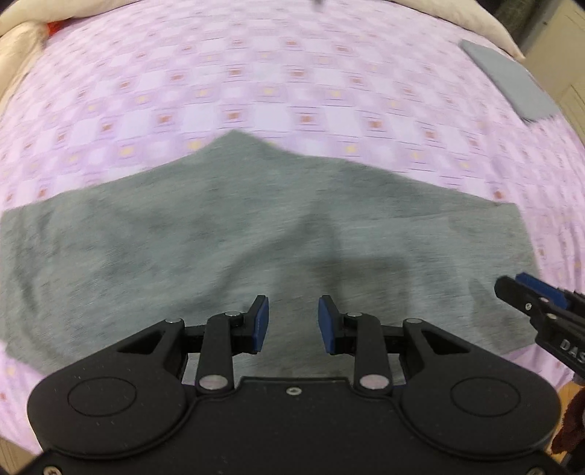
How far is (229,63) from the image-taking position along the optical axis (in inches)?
10.44

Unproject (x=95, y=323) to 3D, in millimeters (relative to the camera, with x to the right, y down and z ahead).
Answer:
(-149, 58, 158)

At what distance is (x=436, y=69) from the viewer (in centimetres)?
32.7

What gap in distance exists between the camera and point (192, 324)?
174 millimetres

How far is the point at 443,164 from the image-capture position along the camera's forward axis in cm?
25.0

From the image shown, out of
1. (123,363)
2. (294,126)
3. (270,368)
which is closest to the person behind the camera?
(123,363)

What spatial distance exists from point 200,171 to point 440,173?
0.743 feet

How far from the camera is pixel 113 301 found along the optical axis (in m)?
0.167

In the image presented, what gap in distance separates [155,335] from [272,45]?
14.16 inches

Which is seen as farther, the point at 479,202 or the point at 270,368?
the point at 479,202

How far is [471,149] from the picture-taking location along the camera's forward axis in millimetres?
270

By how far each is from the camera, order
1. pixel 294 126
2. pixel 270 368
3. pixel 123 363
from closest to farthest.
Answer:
1. pixel 123 363
2. pixel 270 368
3. pixel 294 126

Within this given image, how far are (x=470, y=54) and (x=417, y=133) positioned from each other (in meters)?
0.369

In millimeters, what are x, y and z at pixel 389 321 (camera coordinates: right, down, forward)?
(71, 58, 194)

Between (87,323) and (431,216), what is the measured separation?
0.987 feet

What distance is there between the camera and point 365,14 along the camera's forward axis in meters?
0.371

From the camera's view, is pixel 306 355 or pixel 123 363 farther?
pixel 306 355

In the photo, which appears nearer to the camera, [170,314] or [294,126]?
[170,314]

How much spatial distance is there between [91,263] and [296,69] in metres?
0.290

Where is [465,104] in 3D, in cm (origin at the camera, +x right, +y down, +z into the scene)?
(24.5, -20.4, 30.4)

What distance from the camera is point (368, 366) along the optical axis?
0.225ft

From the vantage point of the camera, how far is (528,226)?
244 mm

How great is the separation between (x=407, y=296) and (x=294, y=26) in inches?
15.59
